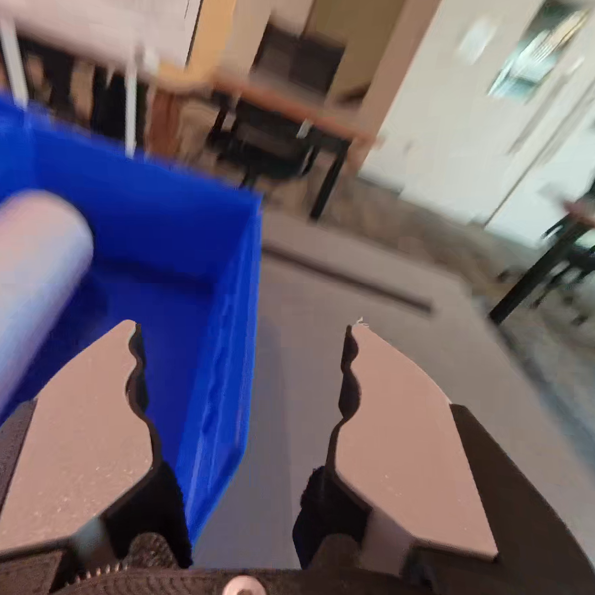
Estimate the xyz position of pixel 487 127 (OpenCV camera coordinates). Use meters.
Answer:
(1.884, -1.688, 4.451)

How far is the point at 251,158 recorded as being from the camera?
177.4cm

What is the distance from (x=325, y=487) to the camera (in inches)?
2.82

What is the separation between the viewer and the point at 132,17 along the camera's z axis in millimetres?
397

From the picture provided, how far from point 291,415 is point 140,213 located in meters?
0.233

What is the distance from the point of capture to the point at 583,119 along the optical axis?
443.8cm

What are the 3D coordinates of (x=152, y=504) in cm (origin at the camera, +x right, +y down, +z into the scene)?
(-2.9, 4.2, 6.5)

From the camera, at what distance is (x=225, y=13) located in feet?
1.359

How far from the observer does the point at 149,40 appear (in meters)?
0.405

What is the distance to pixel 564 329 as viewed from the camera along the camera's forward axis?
9.651 ft

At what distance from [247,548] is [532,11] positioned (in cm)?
504.7

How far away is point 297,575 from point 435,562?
0.078ft

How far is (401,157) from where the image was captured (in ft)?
15.051

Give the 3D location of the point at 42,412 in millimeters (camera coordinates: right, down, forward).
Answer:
(-59, 26, 74)

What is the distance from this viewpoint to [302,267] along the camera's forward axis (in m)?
0.516

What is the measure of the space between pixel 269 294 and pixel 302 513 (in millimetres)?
248
